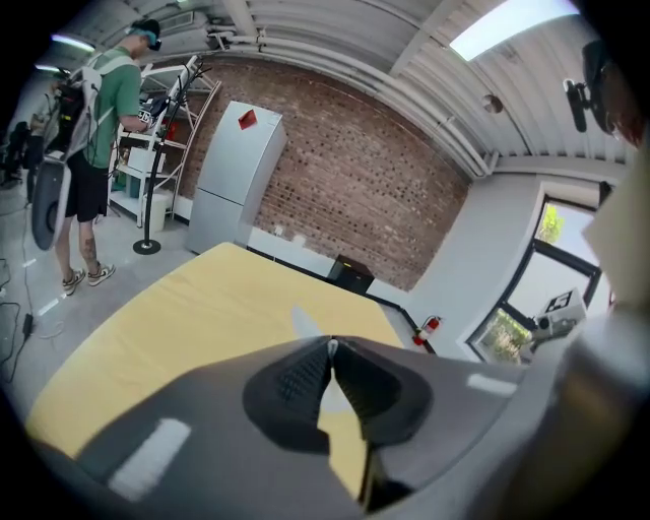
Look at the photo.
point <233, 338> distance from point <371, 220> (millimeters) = 1936
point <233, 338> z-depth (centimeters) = 21
